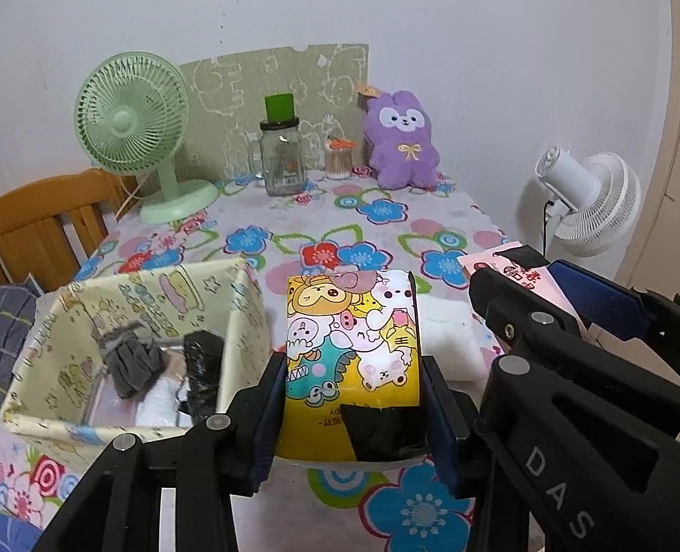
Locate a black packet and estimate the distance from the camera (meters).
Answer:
(201, 373), 0.230 meters

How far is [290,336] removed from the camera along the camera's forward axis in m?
0.109

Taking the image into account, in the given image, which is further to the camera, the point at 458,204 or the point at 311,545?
the point at 458,204

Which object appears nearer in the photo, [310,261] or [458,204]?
[310,261]

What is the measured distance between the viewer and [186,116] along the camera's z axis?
1.434 ft

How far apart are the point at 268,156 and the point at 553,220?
0.663 metres

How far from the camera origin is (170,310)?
0.263 m

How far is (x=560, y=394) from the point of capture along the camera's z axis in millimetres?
49

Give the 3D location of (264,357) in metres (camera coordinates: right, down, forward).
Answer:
(-0.061, 0.066, 0.252)

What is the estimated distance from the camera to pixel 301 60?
1.841 feet

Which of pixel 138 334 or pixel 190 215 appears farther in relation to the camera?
pixel 190 215

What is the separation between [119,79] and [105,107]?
0.158 feet

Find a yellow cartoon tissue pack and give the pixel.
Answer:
(352, 357)

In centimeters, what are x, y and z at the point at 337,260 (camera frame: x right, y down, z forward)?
(-0.3, -1.9, 41.6)

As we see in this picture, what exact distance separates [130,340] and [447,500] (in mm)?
283

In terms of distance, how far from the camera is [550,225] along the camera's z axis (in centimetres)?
67.5

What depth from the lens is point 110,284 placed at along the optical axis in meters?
0.240

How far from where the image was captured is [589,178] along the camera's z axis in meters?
0.575

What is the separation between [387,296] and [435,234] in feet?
1.206
